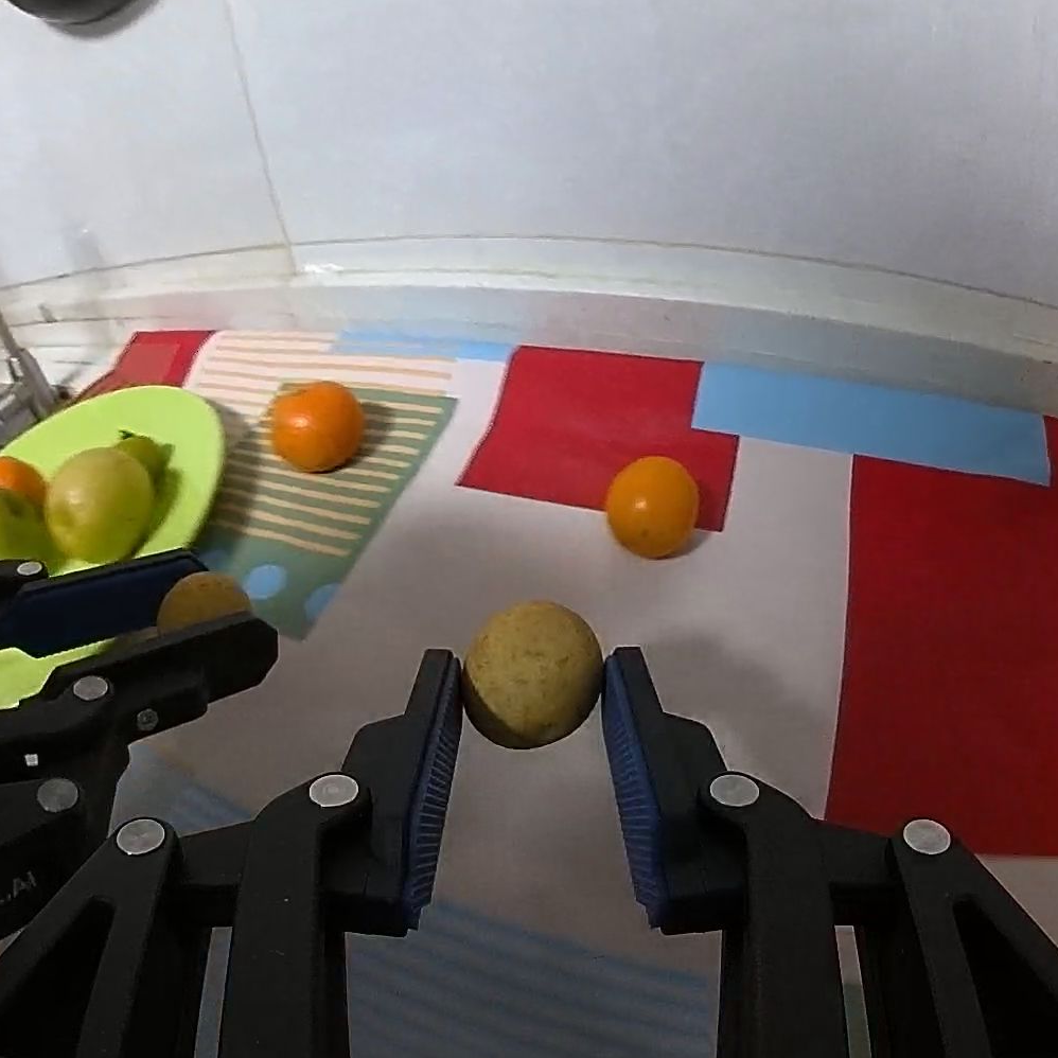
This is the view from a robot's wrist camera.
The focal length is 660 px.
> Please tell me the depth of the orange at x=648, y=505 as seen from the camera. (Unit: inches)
8.2 in
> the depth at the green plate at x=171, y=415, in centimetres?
30.0 cm
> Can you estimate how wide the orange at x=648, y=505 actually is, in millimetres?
30 mm
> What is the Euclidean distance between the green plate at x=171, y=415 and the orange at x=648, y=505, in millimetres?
246 mm
